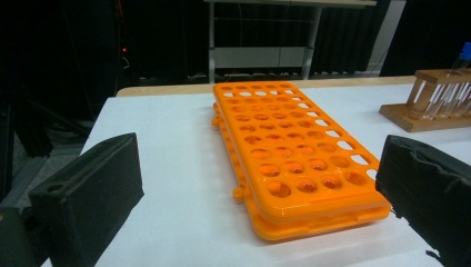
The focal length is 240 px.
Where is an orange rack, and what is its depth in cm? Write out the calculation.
Pixel: (289, 150)
Opposite edges: (233, 168), (352, 138)
Apparent size = sqrt((352 - 233)**2 + (168 - 138)**2) = 123 px
Physical size ~ 12.8 cm
Depth = focal length * physical size / apparent size = 240 * 12.8 / 123 = 25.0 cm
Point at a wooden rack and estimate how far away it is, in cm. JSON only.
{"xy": [431, 105], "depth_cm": 36.6}
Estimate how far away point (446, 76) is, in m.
0.325
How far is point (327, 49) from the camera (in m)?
2.363
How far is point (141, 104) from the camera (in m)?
0.402
